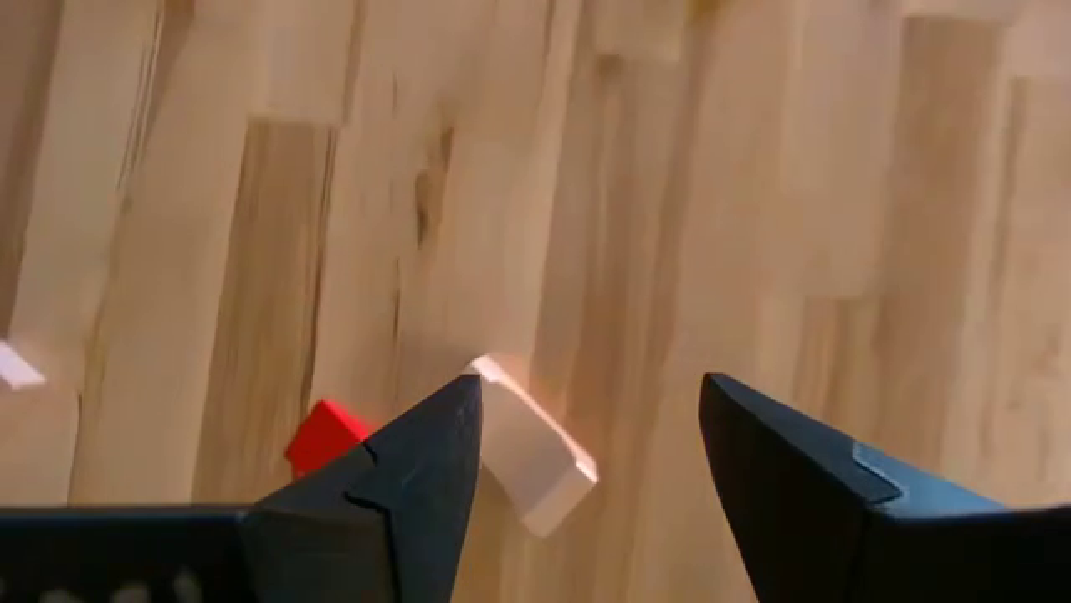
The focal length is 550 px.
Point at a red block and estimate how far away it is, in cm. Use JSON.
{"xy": [332, 429], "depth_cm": 21.5}
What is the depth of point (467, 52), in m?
0.225
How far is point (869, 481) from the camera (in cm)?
6.4
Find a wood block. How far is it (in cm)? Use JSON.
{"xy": [544, 469], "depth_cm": 20.6}
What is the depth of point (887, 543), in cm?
5.6
